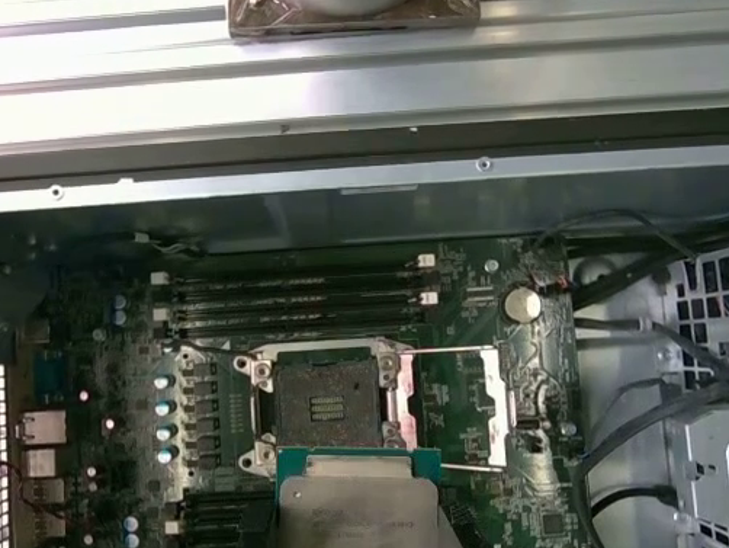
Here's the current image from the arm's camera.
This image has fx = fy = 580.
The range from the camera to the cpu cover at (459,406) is thirty-three centimetres.
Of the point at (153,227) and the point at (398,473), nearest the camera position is the point at (398,473).
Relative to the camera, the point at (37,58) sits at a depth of thirty-six centimetres.
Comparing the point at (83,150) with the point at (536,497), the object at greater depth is the point at (536,497).
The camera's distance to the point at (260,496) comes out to thirty-one centimetres.
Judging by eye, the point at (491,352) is thirty-three centimetres from the camera.
